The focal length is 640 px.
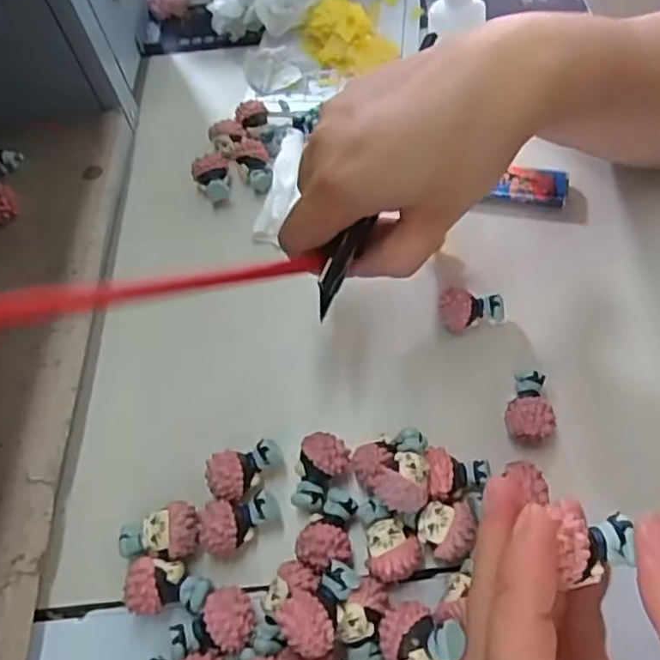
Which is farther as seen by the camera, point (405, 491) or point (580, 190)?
point (580, 190)

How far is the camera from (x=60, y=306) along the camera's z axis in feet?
0.632

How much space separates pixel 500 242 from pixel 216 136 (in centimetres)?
17.3

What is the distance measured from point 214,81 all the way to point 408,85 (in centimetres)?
23.2

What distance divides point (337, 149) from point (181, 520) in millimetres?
148

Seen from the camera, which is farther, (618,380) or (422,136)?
(618,380)

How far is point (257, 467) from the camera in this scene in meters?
0.265

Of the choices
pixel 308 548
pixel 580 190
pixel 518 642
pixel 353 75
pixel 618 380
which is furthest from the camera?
pixel 353 75

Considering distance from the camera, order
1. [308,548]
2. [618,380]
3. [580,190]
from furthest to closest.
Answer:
[580,190] > [618,380] > [308,548]

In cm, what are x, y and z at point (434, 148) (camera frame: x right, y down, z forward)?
(3.7, -6.5, 22.0)

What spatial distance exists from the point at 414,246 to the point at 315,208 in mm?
42

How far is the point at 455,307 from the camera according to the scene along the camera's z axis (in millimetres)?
284

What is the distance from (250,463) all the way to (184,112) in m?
0.252

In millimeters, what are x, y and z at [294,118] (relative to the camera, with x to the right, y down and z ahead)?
(-21, -127, 374)

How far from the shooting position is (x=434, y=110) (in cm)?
21.7

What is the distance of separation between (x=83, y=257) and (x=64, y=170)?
0.070 m

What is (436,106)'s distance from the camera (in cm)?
21.7

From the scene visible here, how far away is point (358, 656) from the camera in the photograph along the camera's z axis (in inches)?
8.87

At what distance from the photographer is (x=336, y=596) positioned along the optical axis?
0.222 metres

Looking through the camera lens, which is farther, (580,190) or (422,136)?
(580,190)

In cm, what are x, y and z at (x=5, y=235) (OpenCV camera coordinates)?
(-16.6, -5.0, 34.2)

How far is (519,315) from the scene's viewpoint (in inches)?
11.57

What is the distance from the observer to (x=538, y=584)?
0.146 metres
